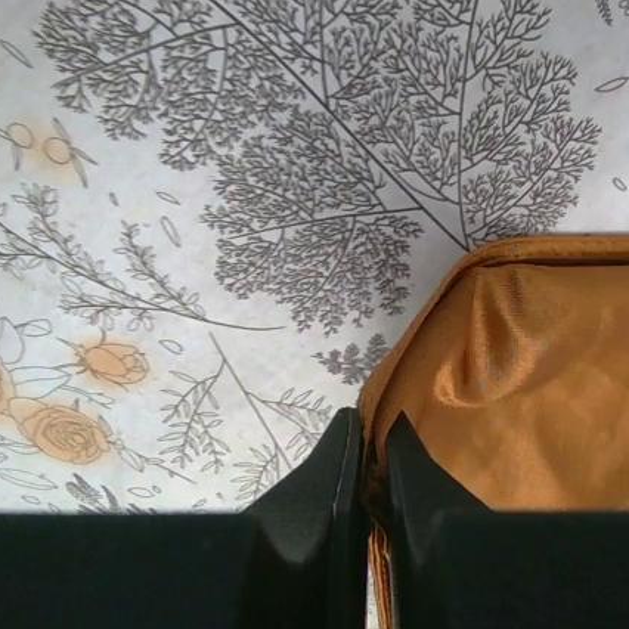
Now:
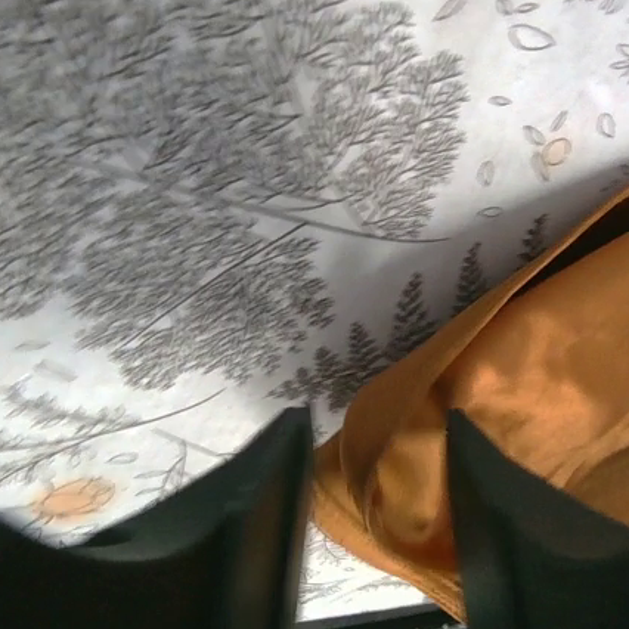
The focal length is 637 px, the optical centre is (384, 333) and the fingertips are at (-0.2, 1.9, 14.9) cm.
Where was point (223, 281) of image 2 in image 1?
[334, 224]
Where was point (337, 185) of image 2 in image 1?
[460, 188]
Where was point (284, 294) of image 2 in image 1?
[373, 264]
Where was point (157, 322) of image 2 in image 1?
[266, 232]
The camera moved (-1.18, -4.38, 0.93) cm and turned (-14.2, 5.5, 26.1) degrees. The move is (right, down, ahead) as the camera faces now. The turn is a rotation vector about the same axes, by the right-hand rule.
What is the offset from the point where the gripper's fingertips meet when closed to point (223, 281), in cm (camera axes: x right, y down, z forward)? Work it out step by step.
Same point in image 1: (334, 224)
Lens distortion: small
With the camera's turn undone = (334, 224) rotated by (14.2, -5.5, -26.1) degrees = (183, 105)
Shift in y = 105 - 281 = -176 px
Pixels from centre = 105 - 333 = -228 px
Depth = (focal length · move down - pixels from centre · move ahead) / shift = (637 · (-4.38) - (-228) · 0.93) / (-176) = (-2790.06 - (-212.04)) / (-176) = -2578.02 / (-176) = 14.6 cm
Right of the camera = (x - centre x) · depth / focal length = (223 - 384) · 14.6 / 637 = -3.7 cm
Down from the camera = (y - centre y) · depth / focal length = (281 - 333) · 14.6 / 637 = -1.2 cm
From the fingertips = (right, down, depth) - fingertips = (-3.7, -1.2, 14.6) - (-0.2, 1.9, 14.9) = (-3.5, -3.1, -0.3) cm
Would the fingertips close on that exact spot? no
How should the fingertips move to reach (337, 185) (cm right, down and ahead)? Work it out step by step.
Same point in image 1: (460, 188)
Lens distortion: small
With the camera's turn undone = (460, 188) rotated by (14.2, -5.5, -26.1) degrees = (289, 7)
Shift in y = 7 - 185 = -178 px
Pixels from centre = 7 - 333 = -326 px
Depth = (focal length · move down - pixels from centre · move ahead) / shift = (637 · (-4.38) - (-326) · 0.93) / (-178) = (-2790.06 - (-303.18)) / (-178) = -2486.88 / (-178) = 14.0 cm
Right of the camera = (x - centre x) · depth / focal length = (337 - 384) · 14.0 / 637 = -1.0 cm
Down from the camera = (y - centre y) · depth / focal length = (185 - 333) · 14.0 / 637 = -3.3 cm
From the fingertips = (right, down, depth) - fingertips = (-1.0, -3.3, 14.0) - (-0.2, 1.9, 14.9) = (-0.8, -5.2, -0.9) cm
Would the fingertips close on that exact spot? no
